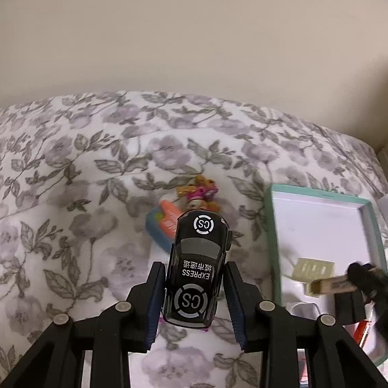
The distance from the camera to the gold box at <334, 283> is 5 in.
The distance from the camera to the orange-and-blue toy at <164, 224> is 8 in.
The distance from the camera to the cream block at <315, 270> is 8 in.
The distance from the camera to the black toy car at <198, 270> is 4 in.
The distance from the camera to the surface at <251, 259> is 10 in.
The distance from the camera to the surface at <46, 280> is 8 in.
